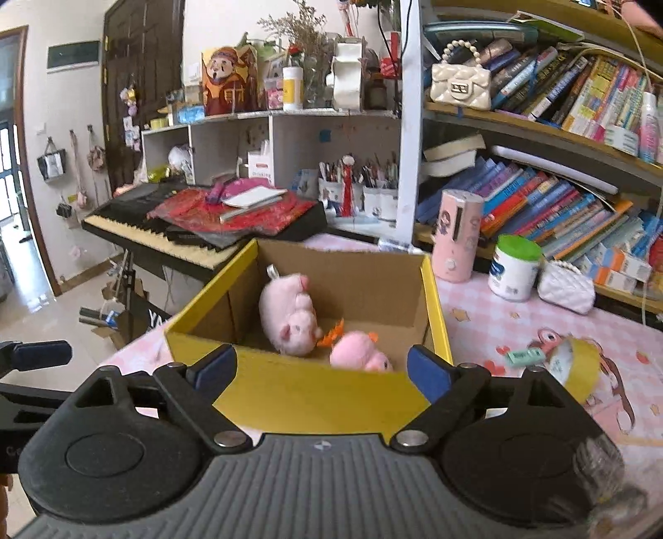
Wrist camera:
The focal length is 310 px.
> Checking: how far is the spot at pixel <383, 201> from my camera right now? No need to be exact.
822 mm.
> Checking: how far is the spot at pixel <368, 179> from my camera right now? No need to be exact.
831 mm.
> Checking: how far is the spot at pixel <101, 128> from my camera right now? No need to be exact.
1761 mm.
> Checking: how far is the spot at pixel <261, 139> from my camera right now? No need to be exact.
1105 mm.
> Checking: how far is the spot at pixel <291, 318> from my camera right now? No need to be exact.
365 mm.
> Checking: how far is the spot at pixel <256, 305> from my camera right now? No need to be exact.
426 mm.
